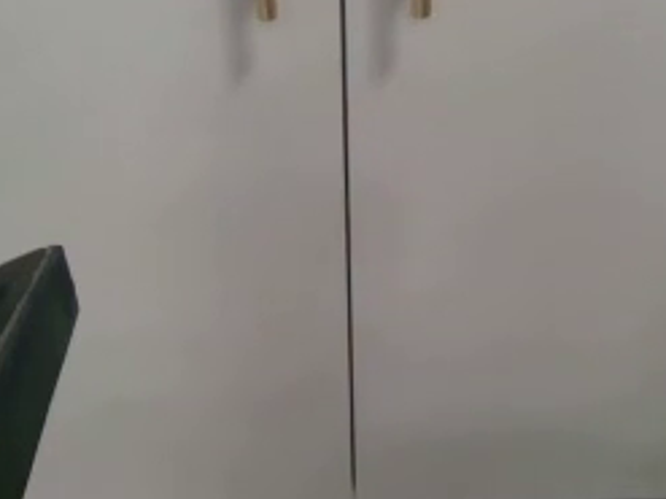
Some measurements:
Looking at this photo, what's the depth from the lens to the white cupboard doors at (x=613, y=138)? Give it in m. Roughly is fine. approximately 0.56 meters
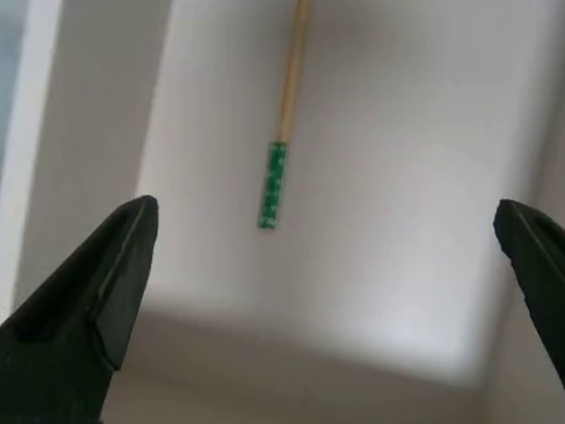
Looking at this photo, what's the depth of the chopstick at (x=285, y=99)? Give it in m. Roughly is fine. approximately 0.37 meters
